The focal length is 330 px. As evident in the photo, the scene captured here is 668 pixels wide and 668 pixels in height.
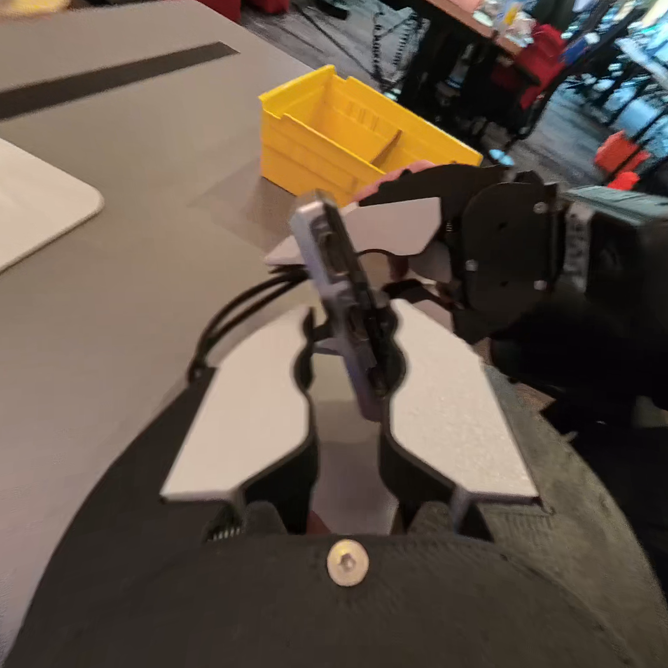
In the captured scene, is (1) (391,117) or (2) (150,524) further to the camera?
(1) (391,117)

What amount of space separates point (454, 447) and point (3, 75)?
667 mm

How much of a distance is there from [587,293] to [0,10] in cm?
41.6

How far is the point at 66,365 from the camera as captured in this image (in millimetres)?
280

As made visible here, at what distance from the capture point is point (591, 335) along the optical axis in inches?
11.03

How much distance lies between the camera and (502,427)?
73 millimetres

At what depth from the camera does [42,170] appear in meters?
0.370

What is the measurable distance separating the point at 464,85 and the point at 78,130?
230.7cm

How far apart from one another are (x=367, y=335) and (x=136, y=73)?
0.649 meters

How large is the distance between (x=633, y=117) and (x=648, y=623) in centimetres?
637.8

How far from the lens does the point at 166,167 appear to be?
43.6 cm

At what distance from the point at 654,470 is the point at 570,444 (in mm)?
70

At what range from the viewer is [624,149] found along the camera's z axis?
132.29 inches

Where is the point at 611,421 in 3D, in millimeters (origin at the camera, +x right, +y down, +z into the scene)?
(278, 87, 317)

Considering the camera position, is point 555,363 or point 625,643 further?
point 555,363

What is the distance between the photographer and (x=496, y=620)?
42mm

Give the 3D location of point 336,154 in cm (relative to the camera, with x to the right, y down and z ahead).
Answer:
(0.5, -21.9, 40.4)

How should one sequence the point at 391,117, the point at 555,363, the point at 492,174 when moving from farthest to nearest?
the point at 391,117, the point at 555,363, the point at 492,174

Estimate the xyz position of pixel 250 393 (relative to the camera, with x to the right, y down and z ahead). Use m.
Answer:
(-0.021, 0.015, 0.085)

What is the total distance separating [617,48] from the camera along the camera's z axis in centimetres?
379.5

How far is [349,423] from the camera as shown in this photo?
325mm

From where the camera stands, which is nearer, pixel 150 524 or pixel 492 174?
pixel 150 524

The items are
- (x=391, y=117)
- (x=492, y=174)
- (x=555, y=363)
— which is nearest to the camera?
(x=492, y=174)
